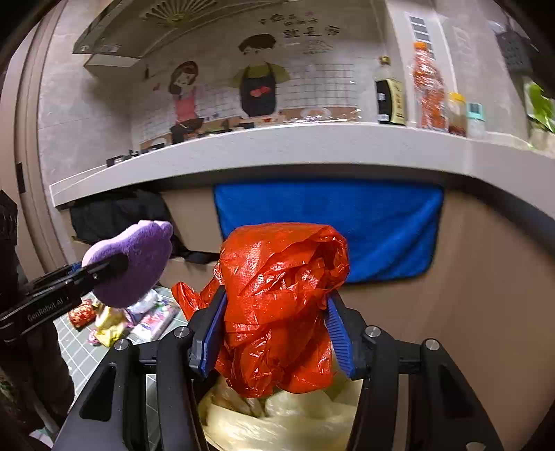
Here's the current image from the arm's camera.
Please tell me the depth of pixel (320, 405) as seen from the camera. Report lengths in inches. 8.5
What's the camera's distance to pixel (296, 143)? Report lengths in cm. 25.8
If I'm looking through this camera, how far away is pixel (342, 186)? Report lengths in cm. 28.0
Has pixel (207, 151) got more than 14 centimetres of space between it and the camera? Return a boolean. true
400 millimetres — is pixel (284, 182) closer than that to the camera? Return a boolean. true
